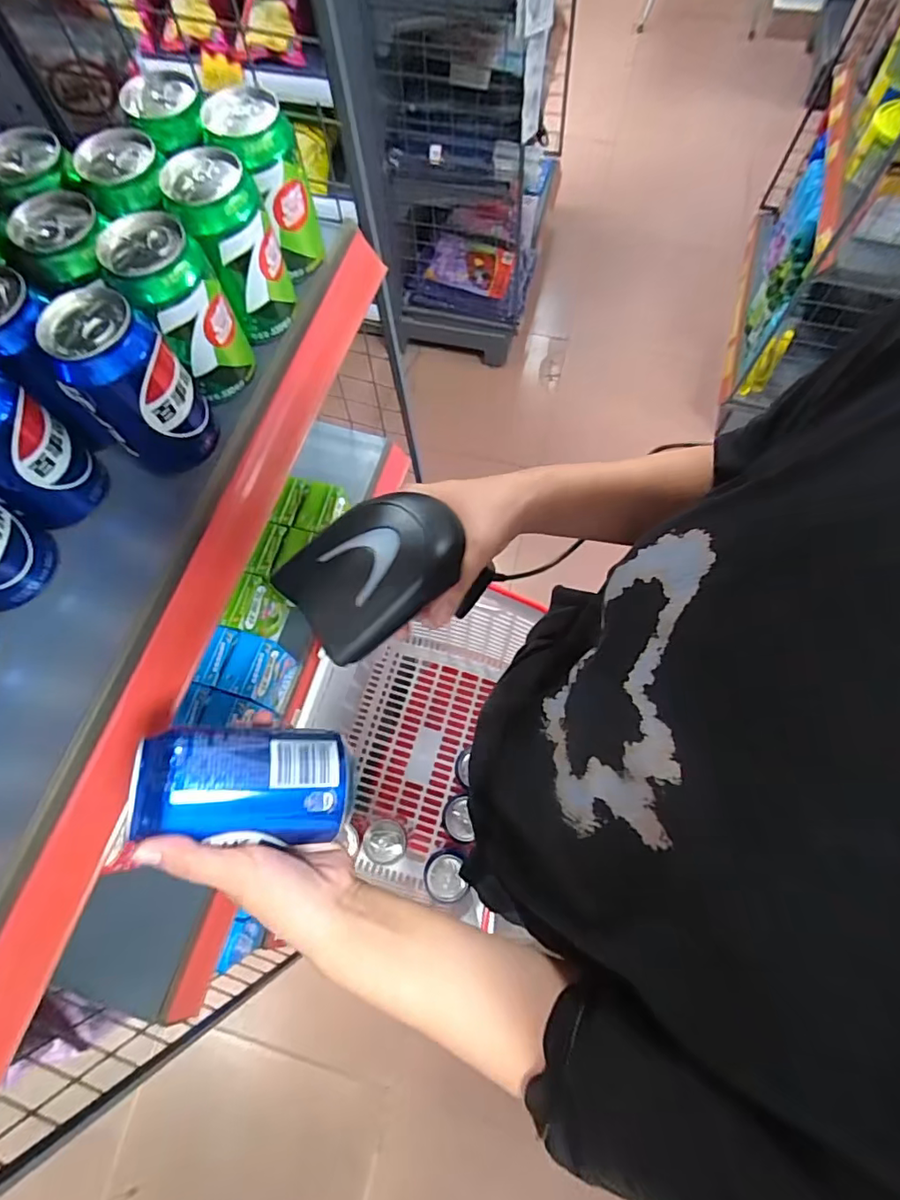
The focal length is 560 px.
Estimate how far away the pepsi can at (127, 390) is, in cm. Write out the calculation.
Edge pixels: (63, 294), (193, 468)
Physical size ≈ 14.2 cm
Apparent size = √((193 − 63)² + (468 − 294)²) = 217 px
Depth = focal length × physical size / apparent size = 560 × 14.2 / 217 = 36.6 cm
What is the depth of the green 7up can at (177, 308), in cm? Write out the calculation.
Edge pixels: (112, 221), (249, 382)
Physical size ≈ 14.6 cm
Apparent size = √((249 − 112)² + (382 − 221)²) = 211 px
Depth = focal length × physical size / apparent size = 560 × 14.6 / 211 = 38.7 cm
